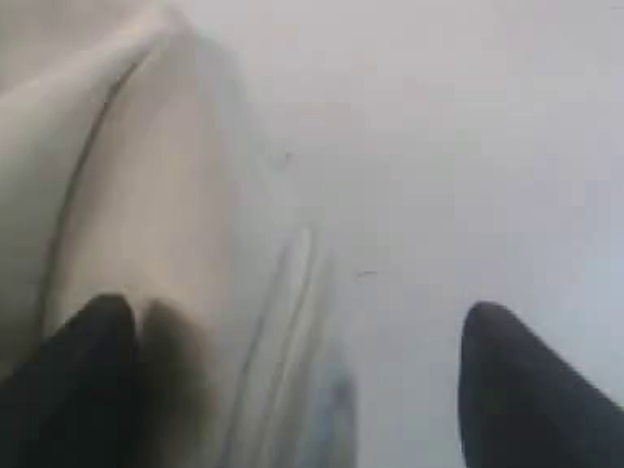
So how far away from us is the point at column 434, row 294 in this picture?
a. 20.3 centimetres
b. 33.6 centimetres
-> b
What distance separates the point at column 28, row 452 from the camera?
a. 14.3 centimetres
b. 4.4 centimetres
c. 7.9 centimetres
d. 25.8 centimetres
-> c
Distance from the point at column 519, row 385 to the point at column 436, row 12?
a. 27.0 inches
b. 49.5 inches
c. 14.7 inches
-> c
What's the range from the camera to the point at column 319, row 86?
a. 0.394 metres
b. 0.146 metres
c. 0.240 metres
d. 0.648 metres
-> a
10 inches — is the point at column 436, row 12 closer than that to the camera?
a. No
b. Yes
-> a
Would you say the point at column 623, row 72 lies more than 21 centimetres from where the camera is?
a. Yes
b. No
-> a
